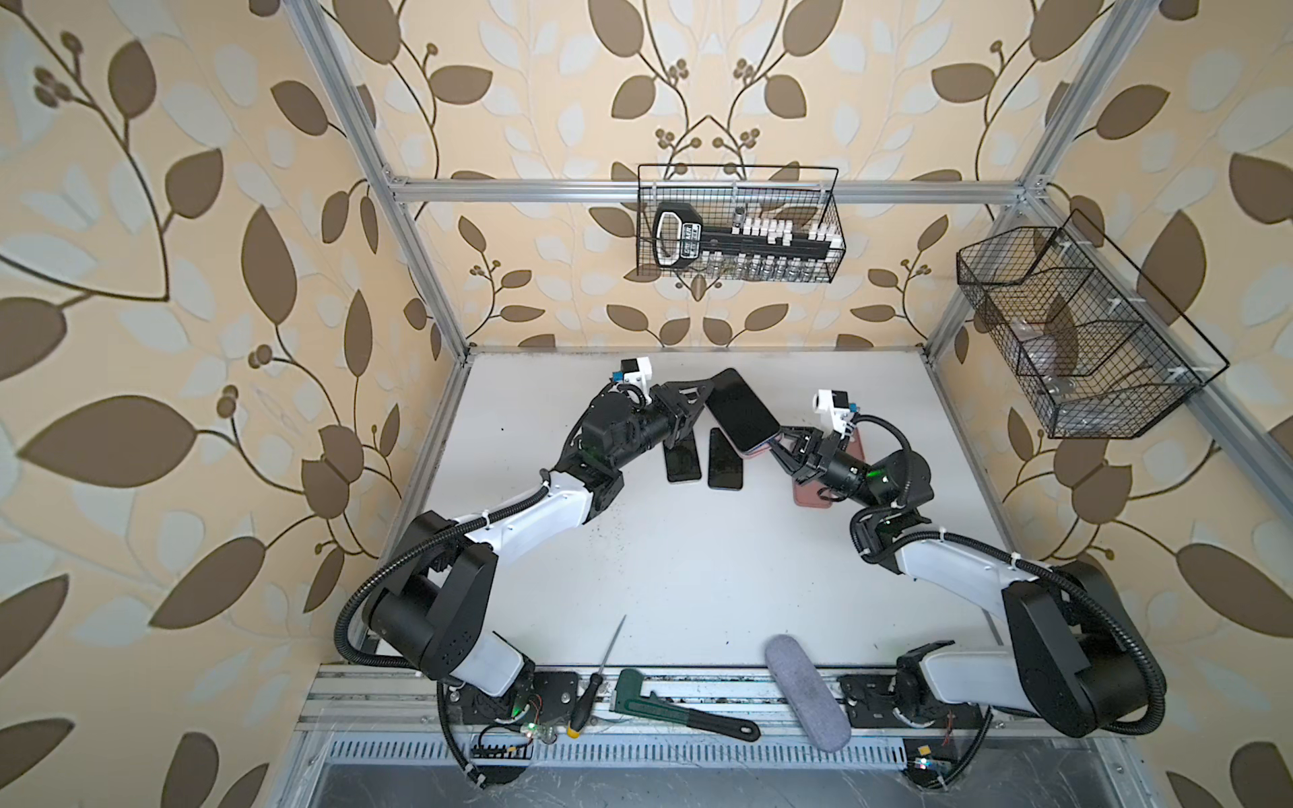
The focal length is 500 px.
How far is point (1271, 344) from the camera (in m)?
0.562
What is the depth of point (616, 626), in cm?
82.3
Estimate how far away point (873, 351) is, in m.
1.233
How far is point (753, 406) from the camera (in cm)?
73.6
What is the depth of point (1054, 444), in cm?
88.0
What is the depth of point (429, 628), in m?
0.446
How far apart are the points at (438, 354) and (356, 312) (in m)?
0.325
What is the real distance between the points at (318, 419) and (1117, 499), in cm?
123.7
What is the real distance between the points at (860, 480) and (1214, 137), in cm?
61.5
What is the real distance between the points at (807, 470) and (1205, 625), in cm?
52.5
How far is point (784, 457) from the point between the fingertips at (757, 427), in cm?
5.9
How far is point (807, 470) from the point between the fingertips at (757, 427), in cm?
9.5
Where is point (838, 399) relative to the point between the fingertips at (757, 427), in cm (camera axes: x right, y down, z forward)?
12.1, -4.2, 0.7
